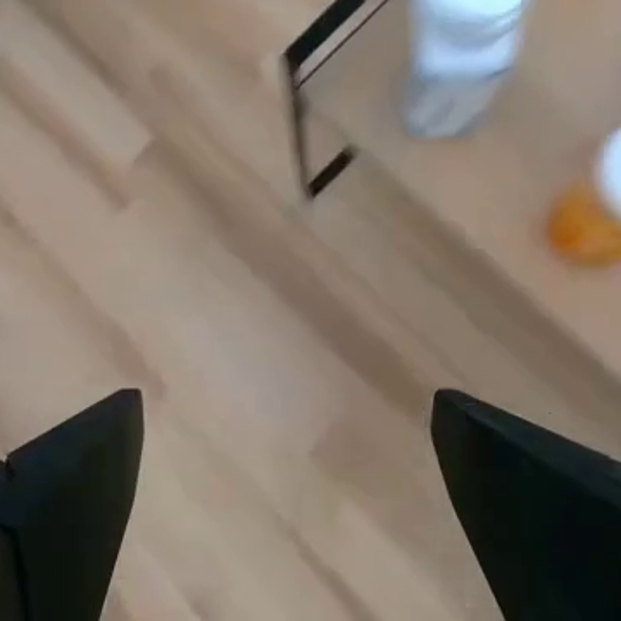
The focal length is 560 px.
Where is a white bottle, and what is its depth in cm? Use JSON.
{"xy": [464, 28], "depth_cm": 20.5}
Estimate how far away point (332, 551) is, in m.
0.396
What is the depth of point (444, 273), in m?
0.413
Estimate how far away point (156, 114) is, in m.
0.473
